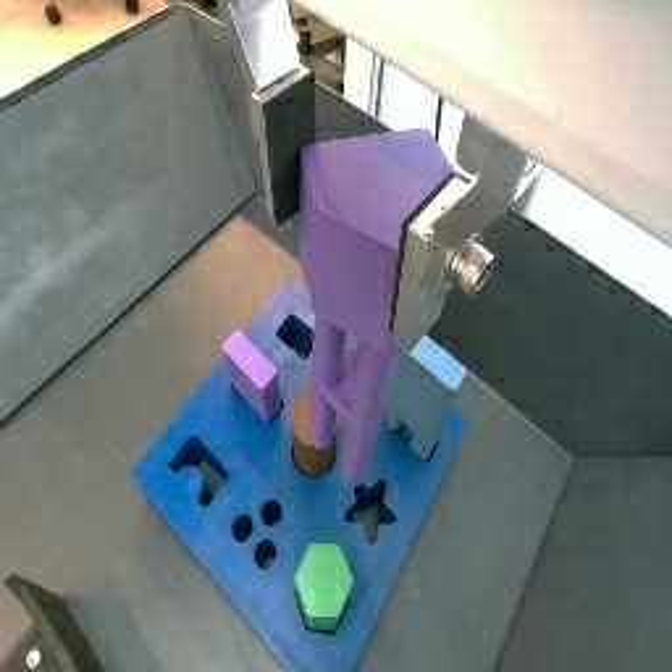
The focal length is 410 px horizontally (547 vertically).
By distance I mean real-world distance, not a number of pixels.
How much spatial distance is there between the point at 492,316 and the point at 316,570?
0.281 m

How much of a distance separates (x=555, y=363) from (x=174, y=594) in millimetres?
409

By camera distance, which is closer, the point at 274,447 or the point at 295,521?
the point at 295,521

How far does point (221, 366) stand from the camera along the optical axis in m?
0.425

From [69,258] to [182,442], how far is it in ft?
0.778

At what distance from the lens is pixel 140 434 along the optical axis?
44.2 cm

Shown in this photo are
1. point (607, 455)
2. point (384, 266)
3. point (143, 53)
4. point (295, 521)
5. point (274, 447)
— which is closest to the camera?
point (384, 266)

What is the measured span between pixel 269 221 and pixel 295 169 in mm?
443

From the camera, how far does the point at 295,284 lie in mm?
468

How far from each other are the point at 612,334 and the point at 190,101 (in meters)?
0.545

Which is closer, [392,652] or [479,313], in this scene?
[392,652]

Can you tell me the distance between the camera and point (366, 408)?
0.198 meters

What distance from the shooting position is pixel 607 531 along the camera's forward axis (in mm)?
366

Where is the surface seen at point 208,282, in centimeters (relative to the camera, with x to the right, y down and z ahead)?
(-15.7, -5.3, 53.7)

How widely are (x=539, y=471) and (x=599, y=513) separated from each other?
64 millimetres

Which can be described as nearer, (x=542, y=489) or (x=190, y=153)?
(x=542, y=489)

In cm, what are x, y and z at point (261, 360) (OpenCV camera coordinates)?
(-6.0, 1.7, 36.8)

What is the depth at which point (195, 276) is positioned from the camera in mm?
540

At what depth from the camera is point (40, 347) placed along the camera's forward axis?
0.459 m

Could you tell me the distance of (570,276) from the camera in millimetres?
378

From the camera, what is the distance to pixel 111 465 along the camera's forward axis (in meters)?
0.427

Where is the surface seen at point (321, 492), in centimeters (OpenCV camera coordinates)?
(-0.6, 10.6, 37.0)

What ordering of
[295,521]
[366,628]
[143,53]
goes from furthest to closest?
[143,53], [295,521], [366,628]
